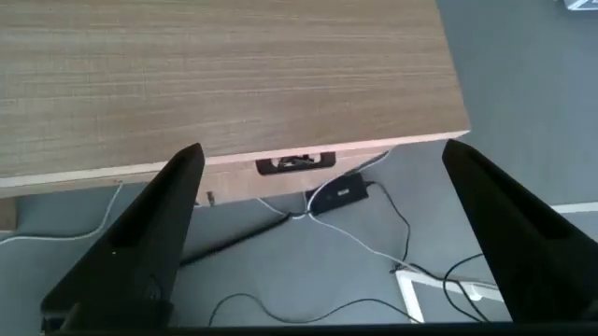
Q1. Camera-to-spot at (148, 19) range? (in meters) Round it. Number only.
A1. 0.31

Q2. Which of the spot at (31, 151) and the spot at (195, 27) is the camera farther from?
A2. spot at (195, 27)

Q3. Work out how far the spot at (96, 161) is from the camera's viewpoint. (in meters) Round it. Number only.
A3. 0.28

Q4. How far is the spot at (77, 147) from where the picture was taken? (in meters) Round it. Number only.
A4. 0.27

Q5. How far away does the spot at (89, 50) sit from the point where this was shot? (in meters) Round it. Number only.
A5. 0.29

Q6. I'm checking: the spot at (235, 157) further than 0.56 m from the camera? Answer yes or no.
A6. no

